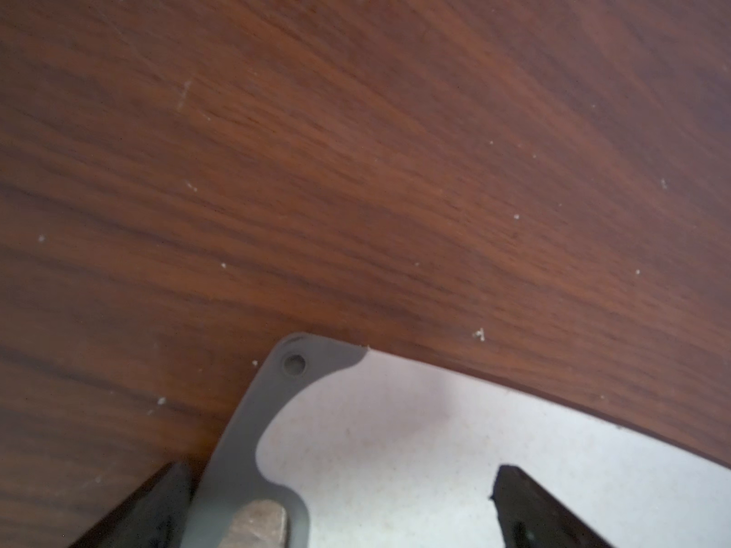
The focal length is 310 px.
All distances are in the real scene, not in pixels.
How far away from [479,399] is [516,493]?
3.6 centimetres

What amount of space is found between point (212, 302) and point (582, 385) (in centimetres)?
15.4

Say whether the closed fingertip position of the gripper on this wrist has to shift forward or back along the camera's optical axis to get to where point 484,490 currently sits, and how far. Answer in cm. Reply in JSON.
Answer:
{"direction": "forward", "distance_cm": 2.7}

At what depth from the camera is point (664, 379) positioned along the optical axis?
0.509 ft

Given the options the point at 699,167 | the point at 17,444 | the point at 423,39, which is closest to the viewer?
the point at 17,444

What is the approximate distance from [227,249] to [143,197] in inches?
1.07

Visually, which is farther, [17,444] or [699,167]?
[699,167]

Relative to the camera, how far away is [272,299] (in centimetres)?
9.8

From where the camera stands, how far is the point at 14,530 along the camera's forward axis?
0.074m

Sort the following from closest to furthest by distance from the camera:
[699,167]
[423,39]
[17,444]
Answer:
[17,444] → [423,39] → [699,167]

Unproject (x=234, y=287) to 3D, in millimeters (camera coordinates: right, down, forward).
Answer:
(-42, 4, 95)

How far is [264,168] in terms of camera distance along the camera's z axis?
99mm

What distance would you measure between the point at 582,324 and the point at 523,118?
8.5 cm

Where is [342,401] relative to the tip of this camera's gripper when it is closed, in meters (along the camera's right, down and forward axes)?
(-0.001, -0.015, 0.010)

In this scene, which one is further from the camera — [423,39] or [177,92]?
[423,39]

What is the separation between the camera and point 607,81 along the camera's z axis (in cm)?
14.7

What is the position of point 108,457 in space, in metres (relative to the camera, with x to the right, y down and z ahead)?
(-0.076, 0.050, 0.082)

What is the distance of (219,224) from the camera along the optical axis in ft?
0.308

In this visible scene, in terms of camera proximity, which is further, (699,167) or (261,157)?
(699,167)

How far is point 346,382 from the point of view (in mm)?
103

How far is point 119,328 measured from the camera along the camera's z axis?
8.4 cm

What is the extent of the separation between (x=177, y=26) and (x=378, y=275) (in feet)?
0.312

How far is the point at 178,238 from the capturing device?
90 mm

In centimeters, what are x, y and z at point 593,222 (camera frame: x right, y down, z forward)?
(9.8, -2.0, 14.3)

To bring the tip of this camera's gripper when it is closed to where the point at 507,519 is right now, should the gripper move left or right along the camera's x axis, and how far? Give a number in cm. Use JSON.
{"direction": "right", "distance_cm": 4.9}

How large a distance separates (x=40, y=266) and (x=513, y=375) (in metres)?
0.162

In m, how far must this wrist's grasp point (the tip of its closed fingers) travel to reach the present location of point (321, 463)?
0.011
